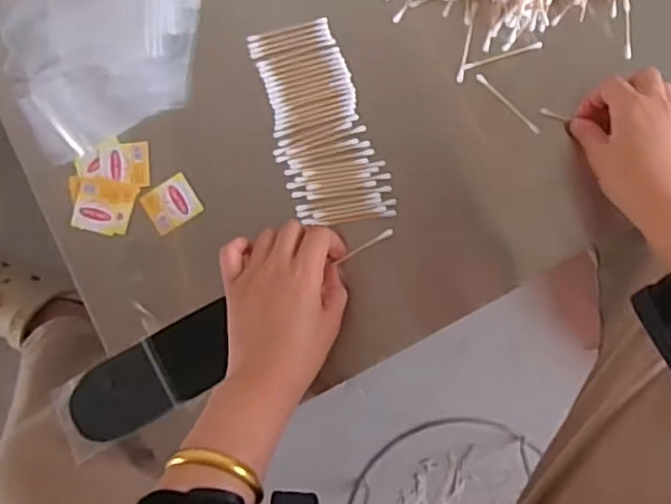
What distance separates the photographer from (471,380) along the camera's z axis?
38.31 inches

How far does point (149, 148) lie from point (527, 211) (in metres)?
0.52

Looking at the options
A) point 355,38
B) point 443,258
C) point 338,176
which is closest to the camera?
point 338,176

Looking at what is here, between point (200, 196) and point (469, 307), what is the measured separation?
19.99 inches

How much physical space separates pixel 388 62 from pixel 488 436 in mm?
560

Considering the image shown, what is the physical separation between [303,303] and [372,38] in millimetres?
478

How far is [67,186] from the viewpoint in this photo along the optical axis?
59.3 cm

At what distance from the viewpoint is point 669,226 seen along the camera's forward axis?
0.40m

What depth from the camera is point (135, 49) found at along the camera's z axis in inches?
22.21

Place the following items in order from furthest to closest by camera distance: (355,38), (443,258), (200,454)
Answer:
(443,258) > (355,38) > (200,454)

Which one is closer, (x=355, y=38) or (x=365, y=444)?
(x=355, y=38)

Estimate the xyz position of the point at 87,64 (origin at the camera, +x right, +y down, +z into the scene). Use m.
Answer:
(-0.209, -0.164, 0.573)

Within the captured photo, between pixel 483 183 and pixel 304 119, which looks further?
pixel 483 183

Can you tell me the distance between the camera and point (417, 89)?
2.834 ft

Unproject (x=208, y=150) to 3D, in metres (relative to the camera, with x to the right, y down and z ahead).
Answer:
(-0.107, -0.092, 0.580)

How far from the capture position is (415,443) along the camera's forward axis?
1.00m

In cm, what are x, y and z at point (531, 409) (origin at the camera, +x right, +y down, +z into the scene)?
(28.8, 22.3, 95.6)

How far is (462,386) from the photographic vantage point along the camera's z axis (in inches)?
38.43

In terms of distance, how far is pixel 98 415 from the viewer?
59.5cm

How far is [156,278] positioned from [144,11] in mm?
228

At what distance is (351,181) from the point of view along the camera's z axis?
55.3 cm

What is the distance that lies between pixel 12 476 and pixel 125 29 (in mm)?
376

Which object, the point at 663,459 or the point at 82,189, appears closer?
the point at 663,459
